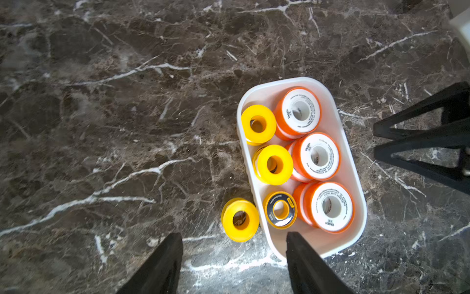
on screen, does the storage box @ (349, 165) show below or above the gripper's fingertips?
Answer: Above.
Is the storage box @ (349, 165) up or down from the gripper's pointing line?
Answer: Down.
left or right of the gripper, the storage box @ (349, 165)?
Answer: Right.
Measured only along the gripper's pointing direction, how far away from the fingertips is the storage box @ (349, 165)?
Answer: About 15.7 centimetres.
